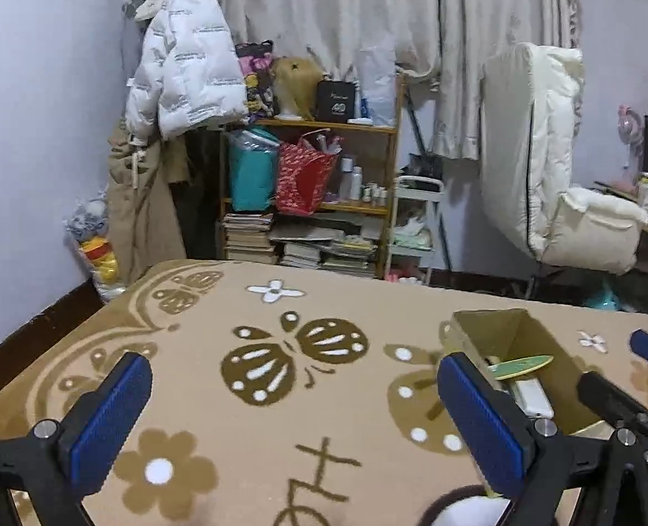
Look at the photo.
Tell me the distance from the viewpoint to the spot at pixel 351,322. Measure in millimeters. It's 606 millimeters away.
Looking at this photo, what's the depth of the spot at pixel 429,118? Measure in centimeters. Approximately 141.8 centimeters.
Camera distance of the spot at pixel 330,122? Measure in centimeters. About 122.7 centimeters from the camera.
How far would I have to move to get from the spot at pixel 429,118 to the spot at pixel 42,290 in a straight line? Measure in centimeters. About 182.4 centimeters.
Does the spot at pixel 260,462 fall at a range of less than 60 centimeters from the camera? yes
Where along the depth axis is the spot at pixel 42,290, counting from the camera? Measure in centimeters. I'd estimate 98.2 centimeters.
